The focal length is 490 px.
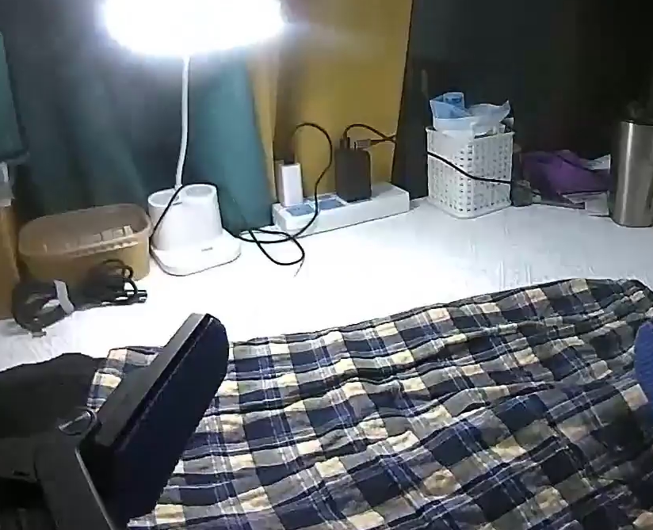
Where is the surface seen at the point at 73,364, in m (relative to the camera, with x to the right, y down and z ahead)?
(-0.211, 0.087, 0.358)

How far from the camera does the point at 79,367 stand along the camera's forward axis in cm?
35.4

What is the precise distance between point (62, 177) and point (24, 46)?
0.550 ft

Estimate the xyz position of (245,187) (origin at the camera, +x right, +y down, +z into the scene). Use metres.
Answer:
(-0.104, -0.094, 0.605)

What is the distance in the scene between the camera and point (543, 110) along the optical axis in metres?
0.783

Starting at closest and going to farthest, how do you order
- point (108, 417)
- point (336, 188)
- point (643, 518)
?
1. point (108, 417)
2. point (643, 518)
3. point (336, 188)

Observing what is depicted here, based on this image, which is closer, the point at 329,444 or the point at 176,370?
the point at 176,370

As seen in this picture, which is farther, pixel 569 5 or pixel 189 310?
pixel 569 5

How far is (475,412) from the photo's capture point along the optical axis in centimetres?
27.7

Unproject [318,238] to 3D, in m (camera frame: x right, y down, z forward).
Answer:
(-0.011, -0.033, 0.616)

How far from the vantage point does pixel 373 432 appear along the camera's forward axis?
318mm

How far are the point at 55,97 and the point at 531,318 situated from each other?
1.865 feet

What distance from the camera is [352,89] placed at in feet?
2.003

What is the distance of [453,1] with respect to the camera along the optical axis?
2.175 ft

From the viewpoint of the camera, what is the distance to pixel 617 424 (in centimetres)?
24.1

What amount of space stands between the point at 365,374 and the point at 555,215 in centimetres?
40.8

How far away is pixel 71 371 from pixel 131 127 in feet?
1.019

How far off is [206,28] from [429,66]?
0.437m

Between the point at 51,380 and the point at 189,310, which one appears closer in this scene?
the point at 51,380

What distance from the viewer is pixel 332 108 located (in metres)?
0.621

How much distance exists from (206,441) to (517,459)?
0.200m

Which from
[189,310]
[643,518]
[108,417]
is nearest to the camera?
[108,417]

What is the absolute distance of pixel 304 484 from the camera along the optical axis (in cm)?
24.9
